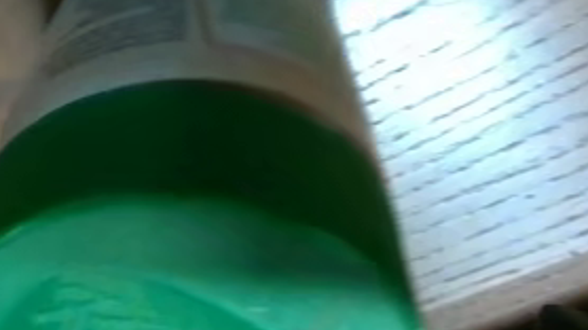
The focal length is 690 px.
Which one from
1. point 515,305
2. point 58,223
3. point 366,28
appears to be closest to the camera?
point 58,223

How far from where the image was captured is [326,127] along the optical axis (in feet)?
0.306

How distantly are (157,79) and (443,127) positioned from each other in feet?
0.324

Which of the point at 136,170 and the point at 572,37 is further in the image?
the point at 572,37

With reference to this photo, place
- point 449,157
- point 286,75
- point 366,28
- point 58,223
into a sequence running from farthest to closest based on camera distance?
1. point 449,157
2. point 366,28
3. point 286,75
4. point 58,223

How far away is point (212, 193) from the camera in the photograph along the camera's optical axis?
0.075 m

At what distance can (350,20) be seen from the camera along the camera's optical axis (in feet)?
0.503

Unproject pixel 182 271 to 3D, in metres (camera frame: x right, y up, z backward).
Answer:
(-0.013, -0.012, -0.078)

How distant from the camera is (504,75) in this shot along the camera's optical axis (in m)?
0.164

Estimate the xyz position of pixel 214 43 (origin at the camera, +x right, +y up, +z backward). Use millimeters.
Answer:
(-11, 17, -97)

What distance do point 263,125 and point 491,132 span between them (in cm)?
10.2

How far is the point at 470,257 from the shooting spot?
0.198 m

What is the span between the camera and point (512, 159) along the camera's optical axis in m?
0.179

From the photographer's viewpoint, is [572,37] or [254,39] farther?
[572,37]

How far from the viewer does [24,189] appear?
7.9 centimetres

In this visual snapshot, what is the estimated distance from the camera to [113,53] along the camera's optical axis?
0.313 ft

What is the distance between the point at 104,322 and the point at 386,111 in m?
0.102

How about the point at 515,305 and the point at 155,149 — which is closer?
the point at 155,149

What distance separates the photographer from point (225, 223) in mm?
75

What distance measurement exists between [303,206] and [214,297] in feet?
0.049

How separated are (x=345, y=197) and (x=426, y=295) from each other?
0.426ft

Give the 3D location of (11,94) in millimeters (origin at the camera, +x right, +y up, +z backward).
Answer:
(-68, 17, -157)
